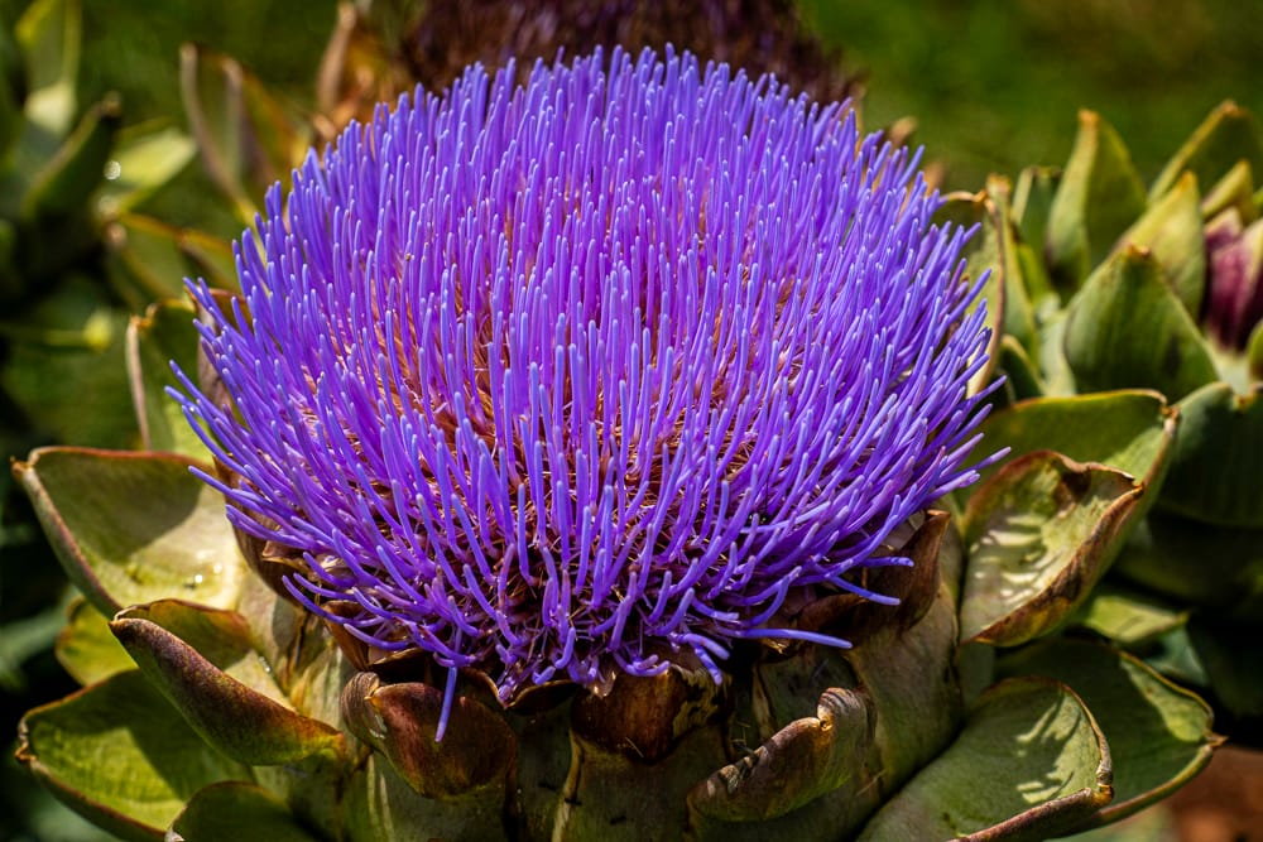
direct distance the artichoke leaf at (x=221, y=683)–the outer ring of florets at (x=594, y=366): 6 cm
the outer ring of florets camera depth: 27 cm
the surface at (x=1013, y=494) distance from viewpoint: 30 cm
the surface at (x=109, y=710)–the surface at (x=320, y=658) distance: 4 cm
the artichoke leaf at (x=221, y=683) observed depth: 26 cm
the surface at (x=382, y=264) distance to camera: 29 cm
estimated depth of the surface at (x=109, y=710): 30 cm
